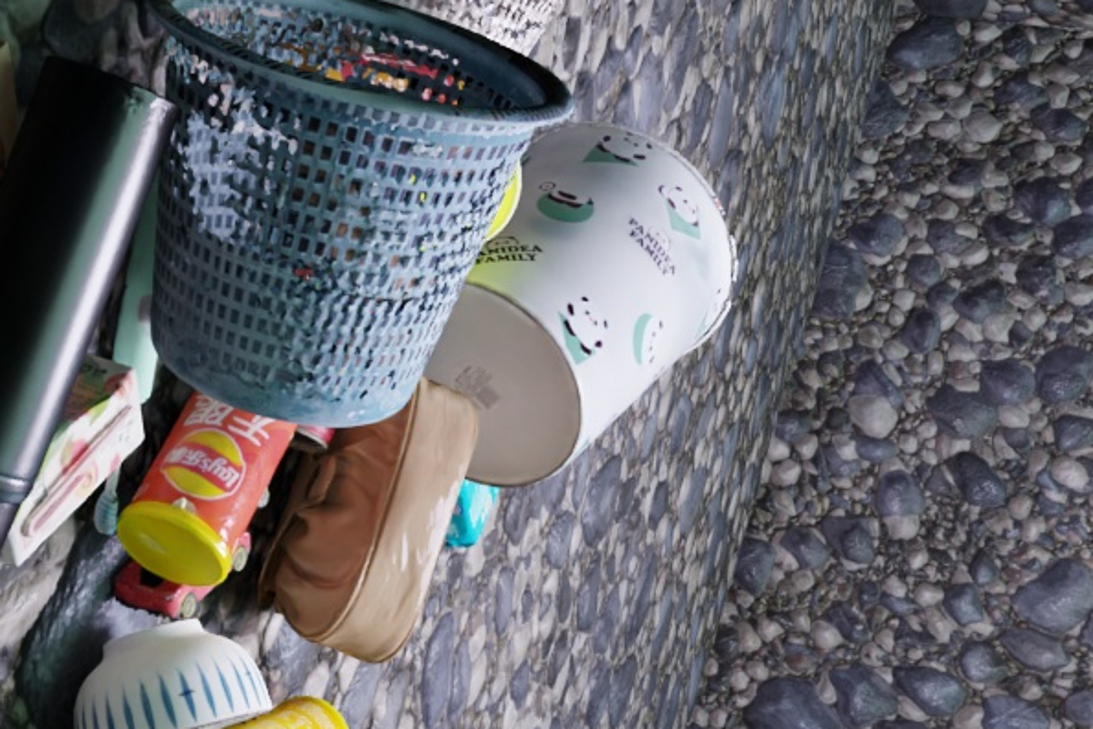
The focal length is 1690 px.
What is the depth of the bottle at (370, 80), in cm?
110.5
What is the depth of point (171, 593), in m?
1.028
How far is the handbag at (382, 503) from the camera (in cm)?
118.3
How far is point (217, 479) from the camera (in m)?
1.000
